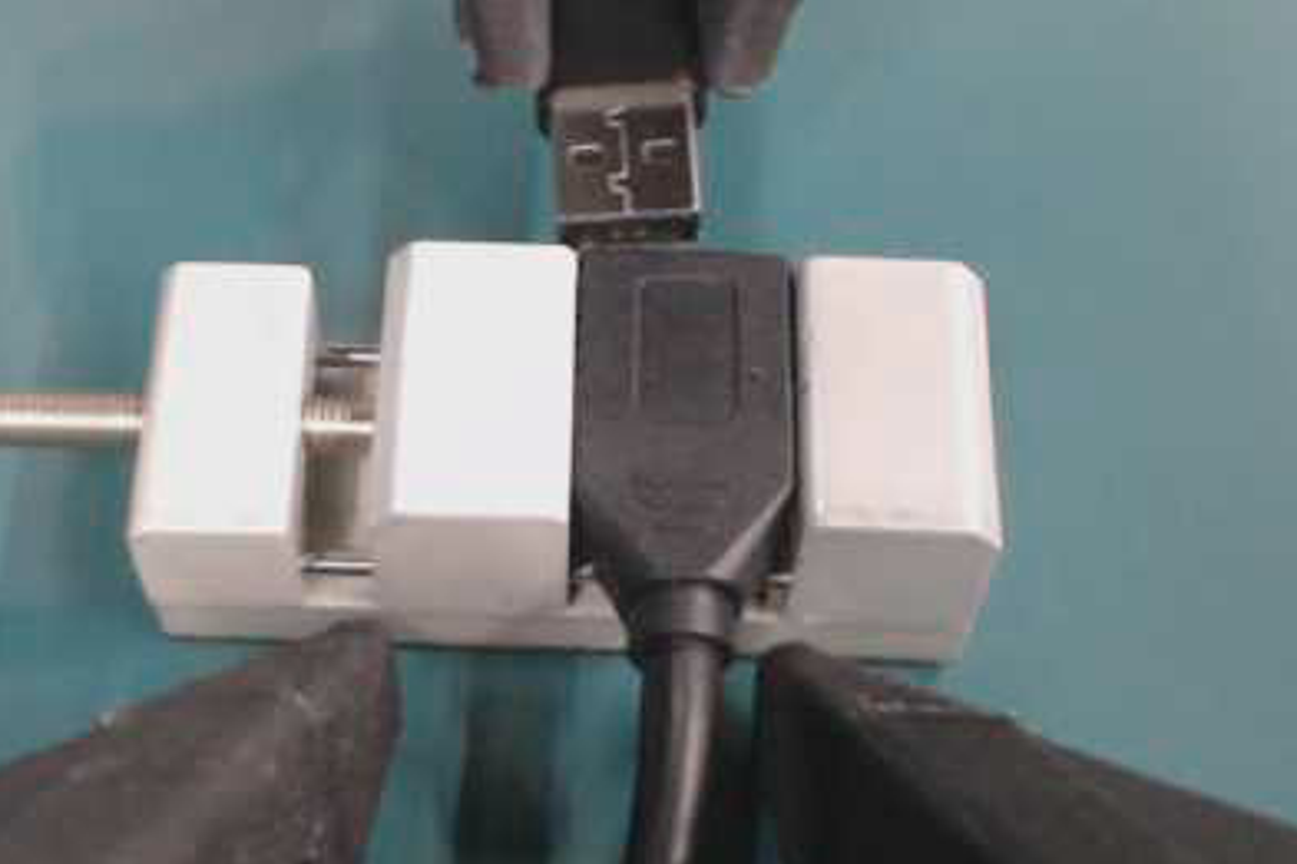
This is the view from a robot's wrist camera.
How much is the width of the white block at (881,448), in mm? 13 millimeters
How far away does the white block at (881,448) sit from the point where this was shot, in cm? 14.6 centimeters
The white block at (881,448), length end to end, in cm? 2.9 centimeters
